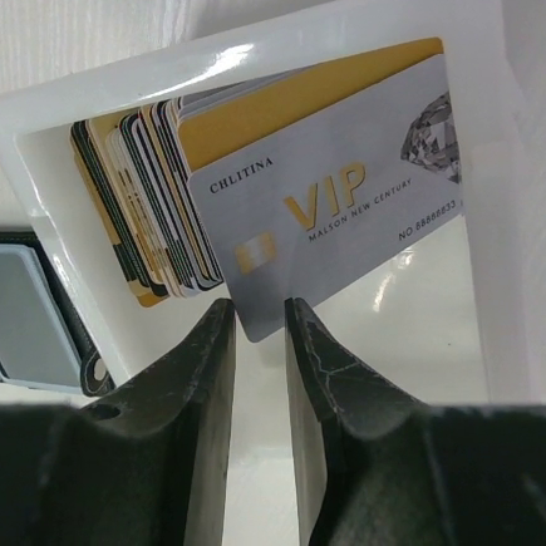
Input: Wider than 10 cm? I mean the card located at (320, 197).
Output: no
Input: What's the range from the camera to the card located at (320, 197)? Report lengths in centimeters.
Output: approx. 14.6 cm
